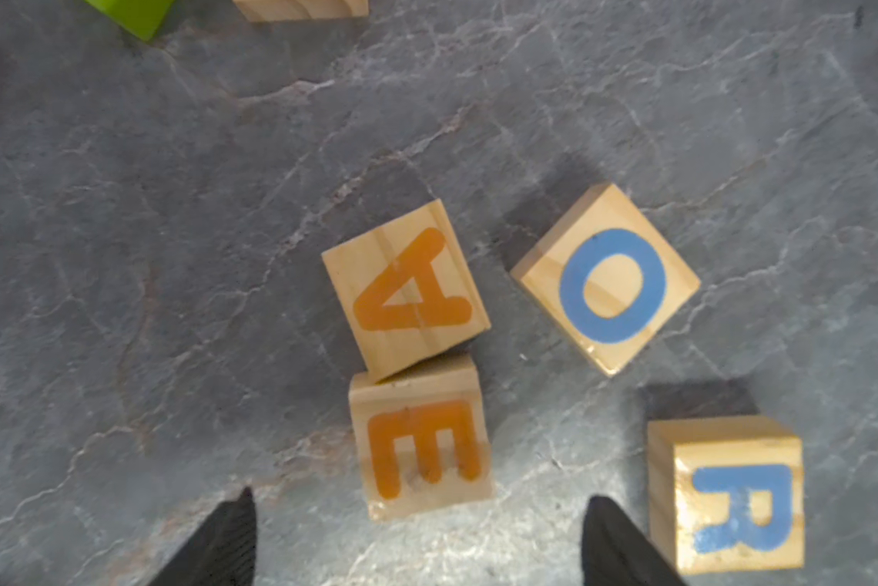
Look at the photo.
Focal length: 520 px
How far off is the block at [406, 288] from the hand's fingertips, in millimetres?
45
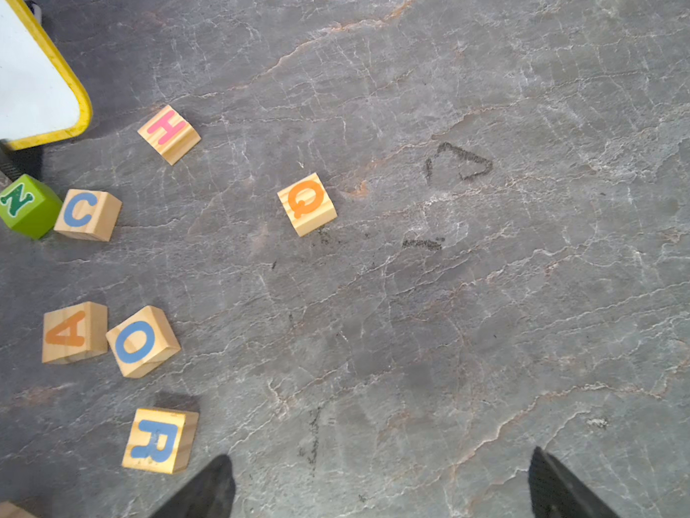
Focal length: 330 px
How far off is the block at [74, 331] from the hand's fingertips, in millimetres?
224
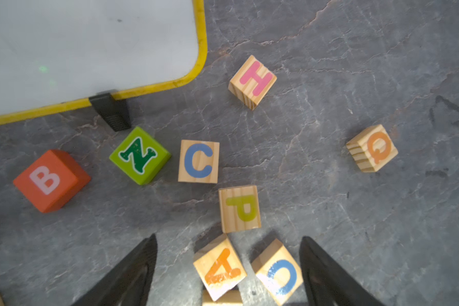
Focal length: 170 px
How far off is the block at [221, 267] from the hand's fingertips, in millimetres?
41
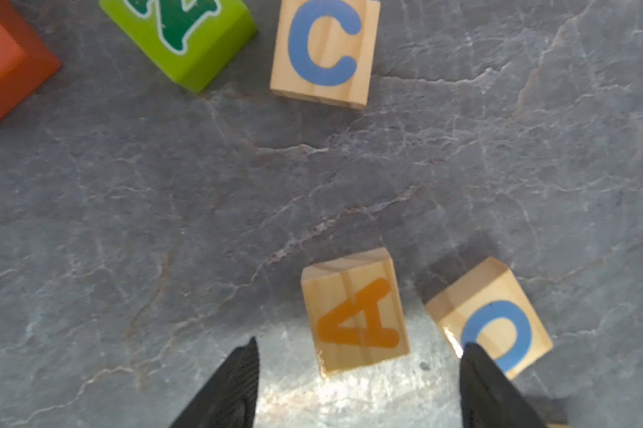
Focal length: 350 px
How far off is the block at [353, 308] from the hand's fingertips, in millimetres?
17
